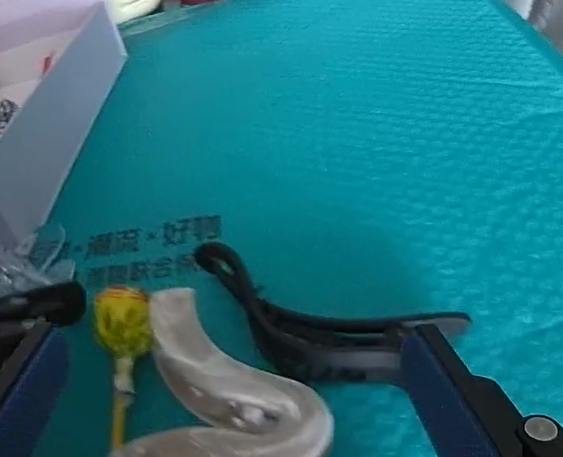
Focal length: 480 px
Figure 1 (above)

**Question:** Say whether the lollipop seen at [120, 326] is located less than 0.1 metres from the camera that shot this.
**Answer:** No.

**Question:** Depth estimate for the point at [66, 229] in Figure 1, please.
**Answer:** About 0.237 metres.

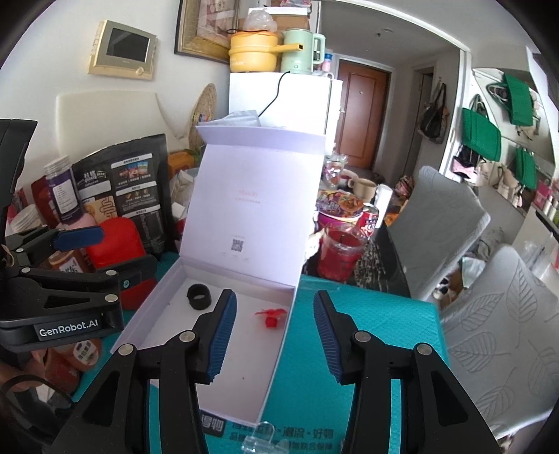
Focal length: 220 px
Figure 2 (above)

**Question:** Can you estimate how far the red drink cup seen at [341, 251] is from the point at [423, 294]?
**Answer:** About 0.472 metres.

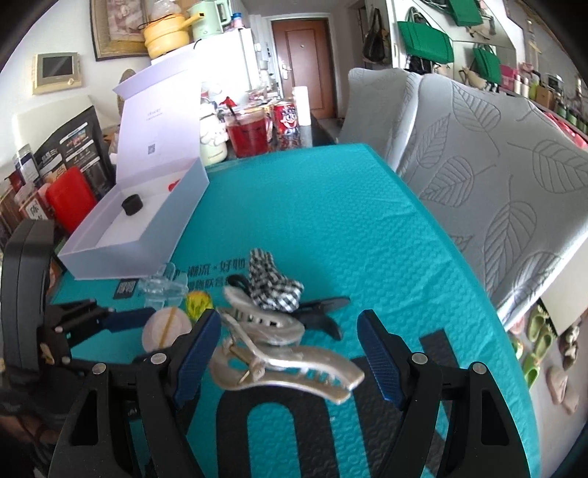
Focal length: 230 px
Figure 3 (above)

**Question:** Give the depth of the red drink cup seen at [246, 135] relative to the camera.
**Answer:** About 0.405 metres.

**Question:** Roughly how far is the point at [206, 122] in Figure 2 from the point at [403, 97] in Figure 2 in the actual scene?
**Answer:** About 3.124 metres.

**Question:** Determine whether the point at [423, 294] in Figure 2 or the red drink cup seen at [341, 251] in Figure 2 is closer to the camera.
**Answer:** The red drink cup seen at [341, 251] in Figure 2.

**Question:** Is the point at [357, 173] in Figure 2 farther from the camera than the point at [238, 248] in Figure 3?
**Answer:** Yes.

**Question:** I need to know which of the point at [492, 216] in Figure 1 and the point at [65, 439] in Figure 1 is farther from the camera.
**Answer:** The point at [492, 216] in Figure 1.

